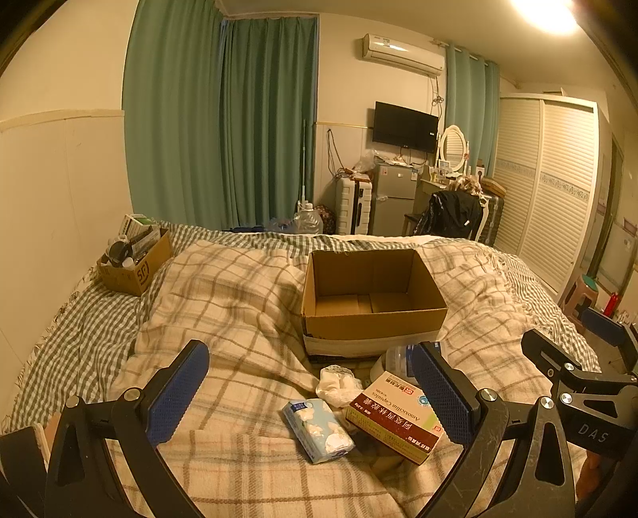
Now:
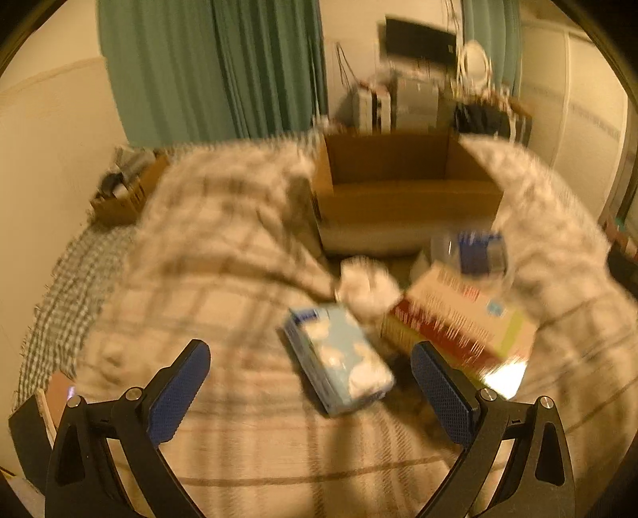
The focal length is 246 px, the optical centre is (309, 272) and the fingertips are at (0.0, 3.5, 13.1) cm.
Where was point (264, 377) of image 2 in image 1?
[273, 441]
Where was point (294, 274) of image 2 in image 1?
[286, 373]
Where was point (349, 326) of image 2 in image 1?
[325, 411]
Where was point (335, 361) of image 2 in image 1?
[317, 432]
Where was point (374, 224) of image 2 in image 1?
[345, 339]
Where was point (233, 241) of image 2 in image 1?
[241, 345]
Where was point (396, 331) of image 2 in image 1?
[355, 415]
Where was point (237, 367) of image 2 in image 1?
[256, 435]
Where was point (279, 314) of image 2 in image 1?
[280, 402]
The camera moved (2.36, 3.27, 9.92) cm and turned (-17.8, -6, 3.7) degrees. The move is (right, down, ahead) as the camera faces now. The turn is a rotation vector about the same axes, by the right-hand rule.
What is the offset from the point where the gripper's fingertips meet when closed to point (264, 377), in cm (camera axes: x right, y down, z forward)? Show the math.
In image 1: (273, 441)
Lens distortion: significant, but it mostly cancels in the depth
Without the rotation = (273, 441) rotated by (17.8, 6, -3.7) degrees = (309, 346)
Parallax in x = 309 - 264 = 45 px
Pixels from centre = 309 - 309 = 0 px
Depth = (focal length * move right - pixels from centre * move ahead) / parallax = (246 * 2.36 - 0 * 9.92) / 45 = (580.56 - 0) / 45 = 580.56 / 45 = 12.9 cm
Right of the camera ~ -2.5 cm
Down from the camera ~ 5.9 cm
From the fingertips = (right, down, depth) - fingertips = (-2.5, 5.9, 12.9) - (0.0, 3.5, 13.1) = (-2.5, 2.4, -0.2) cm
Between the fingers? no
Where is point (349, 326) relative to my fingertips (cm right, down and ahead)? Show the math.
In image 1: (325, 411)
Lens distortion: too large to triangulate
Estimated depth ~ 16.1 cm
Right of the camera = (x - centre x) * depth / focal length = (349 - 309) * 16.1 / 246 = 2.6 cm
Down from the camera = (y - centre y) * depth / focal length = (326 - 272) * 16.1 / 246 = 3.5 cm
From the fingertips = (right, down, depth) - fingertips = (2.6, 3.5, 16.1) - (0.0, 3.5, 13.1) = (2.6, 0.0, 3.0) cm
Between the fingers? no
